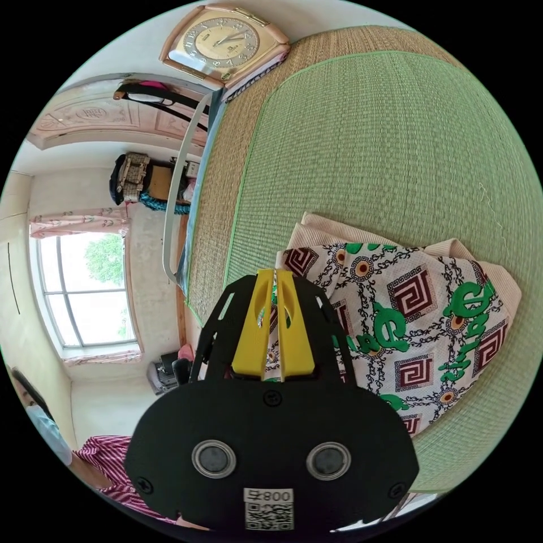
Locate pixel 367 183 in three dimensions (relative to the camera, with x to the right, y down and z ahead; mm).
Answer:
(126, -125, 173)

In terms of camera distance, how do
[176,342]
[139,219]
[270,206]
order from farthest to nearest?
[176,342]
[139,219]
[270,206]

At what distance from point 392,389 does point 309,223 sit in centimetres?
27.5

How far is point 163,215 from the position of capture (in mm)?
2260

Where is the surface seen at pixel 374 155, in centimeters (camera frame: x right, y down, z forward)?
(13.8, -16.7, 15.8)

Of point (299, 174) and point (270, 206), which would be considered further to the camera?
point (270, 206)

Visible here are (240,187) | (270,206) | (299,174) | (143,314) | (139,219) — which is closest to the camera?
(299,174)

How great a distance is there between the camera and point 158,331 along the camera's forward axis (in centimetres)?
302.8

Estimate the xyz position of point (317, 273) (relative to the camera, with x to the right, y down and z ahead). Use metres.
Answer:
(0.061, -0.004, 0.225)

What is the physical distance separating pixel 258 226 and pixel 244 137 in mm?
308

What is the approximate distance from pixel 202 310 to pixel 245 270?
0.334 m

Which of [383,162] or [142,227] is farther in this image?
[142,227]

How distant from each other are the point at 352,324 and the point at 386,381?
0.329ft

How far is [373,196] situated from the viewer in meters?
0.172

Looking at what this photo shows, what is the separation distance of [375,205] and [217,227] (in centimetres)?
43.8

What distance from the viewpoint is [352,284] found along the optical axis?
0.623ft

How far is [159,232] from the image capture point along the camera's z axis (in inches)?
94.83

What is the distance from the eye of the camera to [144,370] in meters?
2.861

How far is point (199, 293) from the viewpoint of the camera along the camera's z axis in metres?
0.594

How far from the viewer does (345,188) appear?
0.644ft

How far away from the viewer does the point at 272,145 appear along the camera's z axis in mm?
291

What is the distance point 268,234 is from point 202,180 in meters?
0.515

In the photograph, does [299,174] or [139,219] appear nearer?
[299,174]
